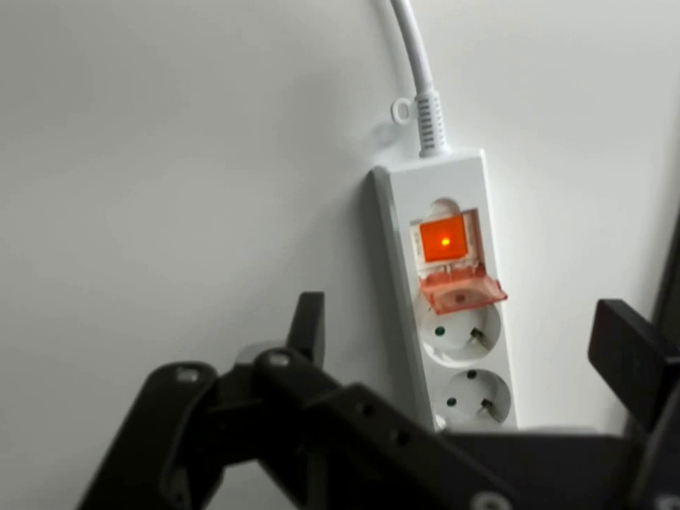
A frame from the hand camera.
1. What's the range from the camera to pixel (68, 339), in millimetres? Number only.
282
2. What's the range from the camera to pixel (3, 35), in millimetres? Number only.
248
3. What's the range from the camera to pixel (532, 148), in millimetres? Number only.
280
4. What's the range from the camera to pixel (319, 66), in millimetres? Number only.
261
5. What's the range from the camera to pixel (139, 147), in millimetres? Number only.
262
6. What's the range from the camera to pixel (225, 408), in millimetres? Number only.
111
